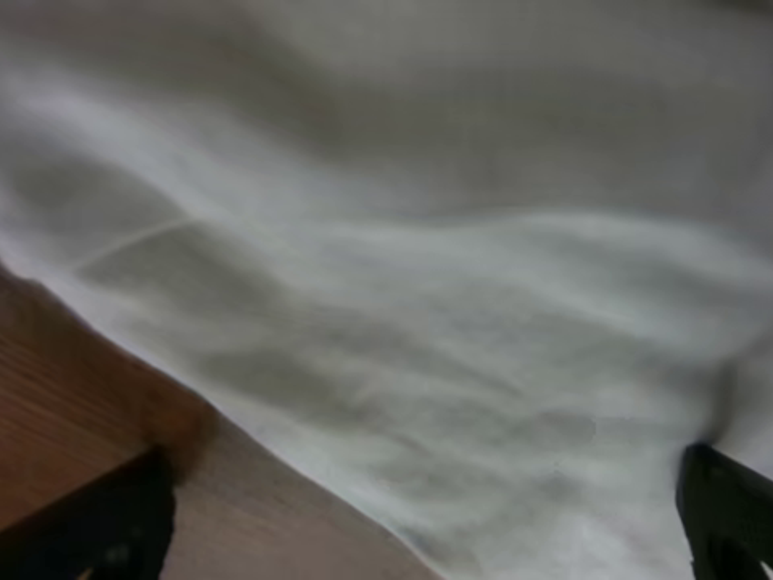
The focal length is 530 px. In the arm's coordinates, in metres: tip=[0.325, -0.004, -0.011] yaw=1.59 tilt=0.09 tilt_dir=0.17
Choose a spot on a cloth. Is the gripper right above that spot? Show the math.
Cloth: pixel (512, 239)
Going straight down, the gripper lands at: (426, 468)
Error right in the picture ≈ 0.012 m
Error up in the picture ≈ 0.048 m
Picture right, in the arm's axes = (cos(yaw), sin(yaw)) = (cos(1.59), sin(1.59)) = (-0.019, 1.000)
Picture up, in the arm's axes = (-sin(yaw), cos(yaw)) = (-1.000, -0.019)
Move = error right × picture right + error up × picture up = 0.012 × (-0.019, 1.000) + 0.048 × (-1.000, -0.019) = (-0.048, 0.011) m
New position = tip + move = (0.325, -0.004) + (-0.048, 0.011) = (0.277, 0.007) m
Distance to move = √((-0.048)² + 0.011²) = 0.049 m
Lined up (within 0.02 m)? 0.049 ≥ 0.02, so no
